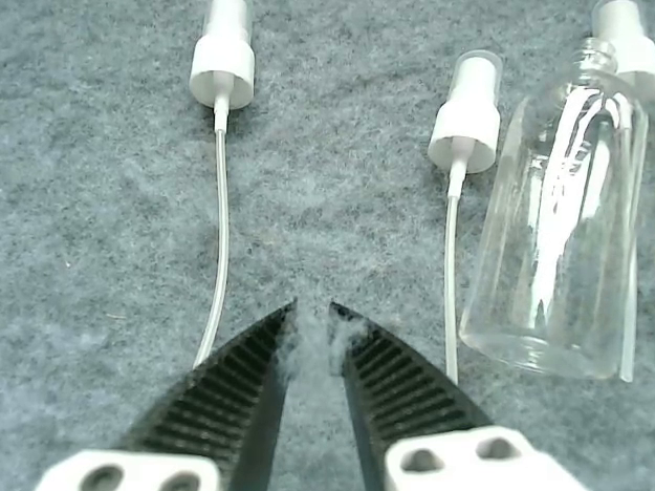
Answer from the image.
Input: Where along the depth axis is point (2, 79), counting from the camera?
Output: 0.194 m.
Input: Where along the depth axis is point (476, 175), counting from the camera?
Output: 0.178 m.
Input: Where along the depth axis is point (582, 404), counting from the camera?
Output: 0.152 m.
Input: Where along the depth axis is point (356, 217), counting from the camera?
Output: 0.173 m.
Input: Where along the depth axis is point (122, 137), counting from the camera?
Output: 0.184 m.
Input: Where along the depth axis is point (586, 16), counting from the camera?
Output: 0.201 m.
